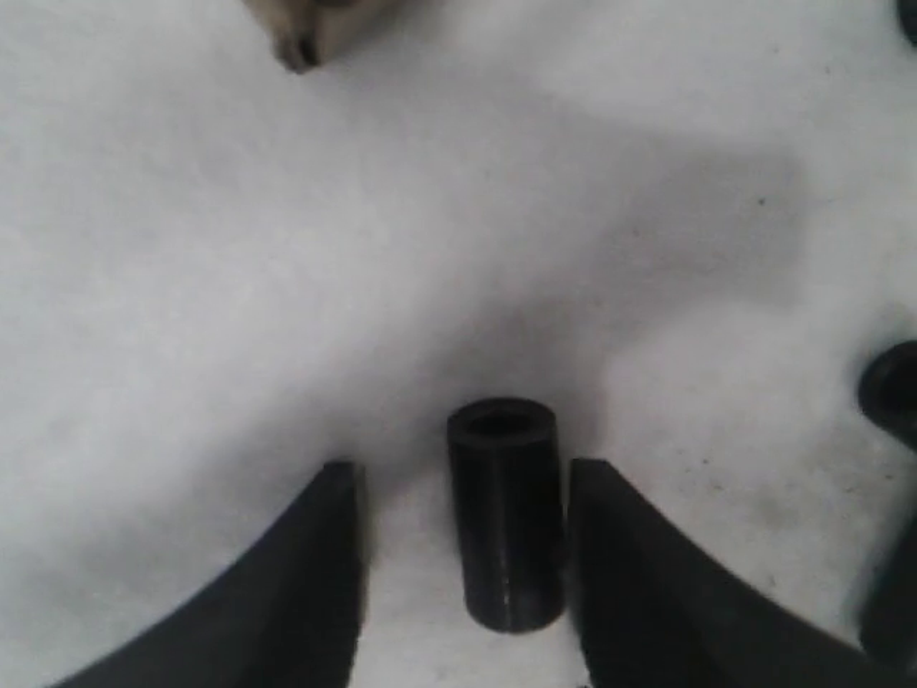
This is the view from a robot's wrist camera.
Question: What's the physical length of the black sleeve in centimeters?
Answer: 3.8 centimetres.

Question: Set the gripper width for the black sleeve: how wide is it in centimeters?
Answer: 1.7 centimetres.

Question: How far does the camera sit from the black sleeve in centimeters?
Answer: 11.1 centimetres.

